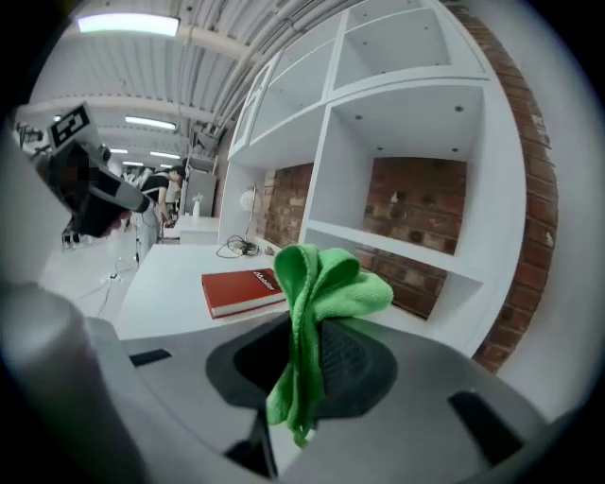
### Compute the depth of the surface at (289, 281) in camera coordinates. Use cm. Just the number.
10.1

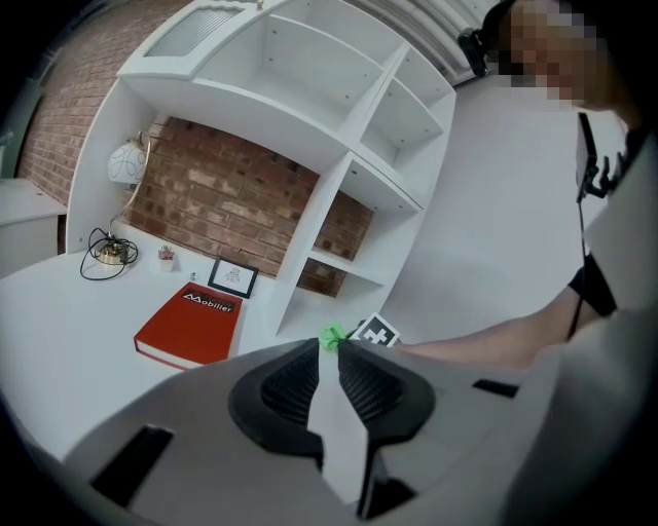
### Compute the depth of the surface at (259, 192) in camera coordinates. Use cm. Just the number.
53.3

